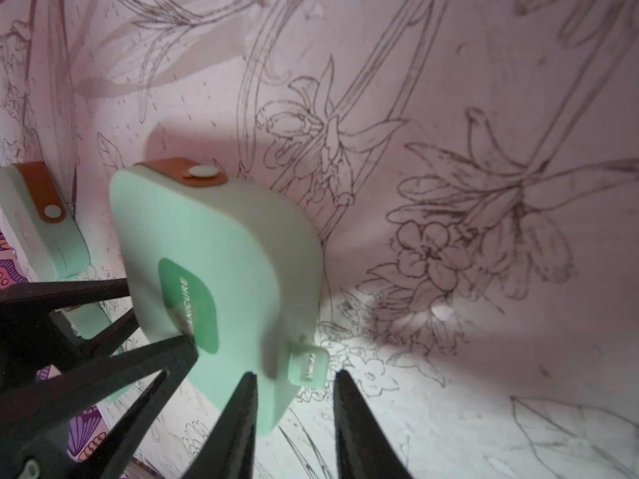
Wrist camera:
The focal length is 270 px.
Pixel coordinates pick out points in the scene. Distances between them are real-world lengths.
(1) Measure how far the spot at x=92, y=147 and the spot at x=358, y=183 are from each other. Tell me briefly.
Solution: About 0.196m apart.
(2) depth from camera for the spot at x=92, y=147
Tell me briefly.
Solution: That's 0.173m.
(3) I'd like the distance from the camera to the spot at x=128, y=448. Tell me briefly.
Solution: About 0.111m from the camera.
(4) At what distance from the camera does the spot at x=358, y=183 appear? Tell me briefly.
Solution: About 0.089m from the camera.
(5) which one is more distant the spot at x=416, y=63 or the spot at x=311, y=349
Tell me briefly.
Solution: The spot at x=311, y=349 is the farther one.
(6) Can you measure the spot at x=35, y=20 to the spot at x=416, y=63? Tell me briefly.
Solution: roughly 0.250m
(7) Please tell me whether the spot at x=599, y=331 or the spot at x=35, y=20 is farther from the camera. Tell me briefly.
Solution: The spot at x=35, y=20 is the farther one.
